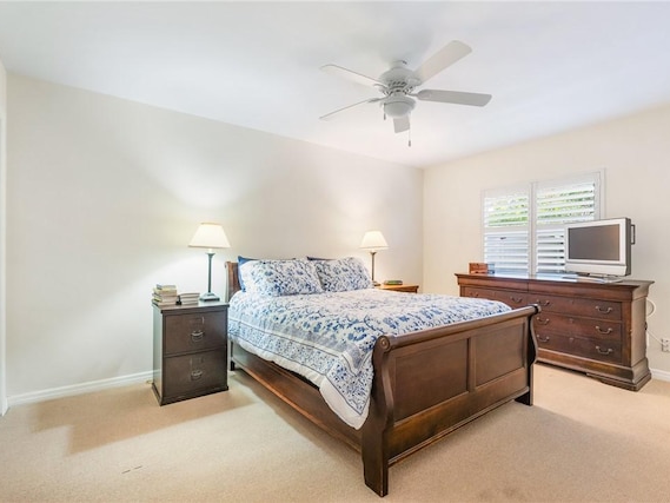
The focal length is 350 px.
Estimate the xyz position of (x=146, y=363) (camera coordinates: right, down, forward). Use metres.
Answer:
(-1.73, 1.03, 3.14)

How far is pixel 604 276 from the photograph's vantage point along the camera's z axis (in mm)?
3364

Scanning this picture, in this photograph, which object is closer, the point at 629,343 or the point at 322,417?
the point at 322,417

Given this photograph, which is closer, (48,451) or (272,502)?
(272,502)

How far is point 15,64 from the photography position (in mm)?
2474

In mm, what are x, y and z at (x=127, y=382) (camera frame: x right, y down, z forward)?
(-1836, 1156, 3028)

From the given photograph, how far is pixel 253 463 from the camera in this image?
193 cm

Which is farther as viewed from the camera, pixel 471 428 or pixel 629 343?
pixel 629 343

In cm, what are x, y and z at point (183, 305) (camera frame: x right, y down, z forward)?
(-124, 44, 279)

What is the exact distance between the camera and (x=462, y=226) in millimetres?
5076

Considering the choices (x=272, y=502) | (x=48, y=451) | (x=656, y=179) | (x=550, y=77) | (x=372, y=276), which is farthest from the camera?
(x=372, y=276)

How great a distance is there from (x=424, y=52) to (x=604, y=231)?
2491mm

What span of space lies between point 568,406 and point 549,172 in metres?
2.65

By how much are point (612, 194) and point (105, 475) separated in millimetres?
4780

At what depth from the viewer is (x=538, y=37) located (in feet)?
7.27

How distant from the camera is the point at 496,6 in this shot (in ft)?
6.35

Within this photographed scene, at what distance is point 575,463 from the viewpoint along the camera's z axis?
1.97 meters

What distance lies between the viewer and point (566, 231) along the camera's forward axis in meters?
3.71

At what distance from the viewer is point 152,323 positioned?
3.16m

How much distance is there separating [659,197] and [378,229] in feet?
9.68

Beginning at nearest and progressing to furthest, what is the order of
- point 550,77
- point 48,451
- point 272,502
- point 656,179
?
point 272,502
point 48,451
point 550,77
point 656,179

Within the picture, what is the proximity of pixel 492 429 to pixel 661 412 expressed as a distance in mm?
1371

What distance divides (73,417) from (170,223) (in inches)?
67.2
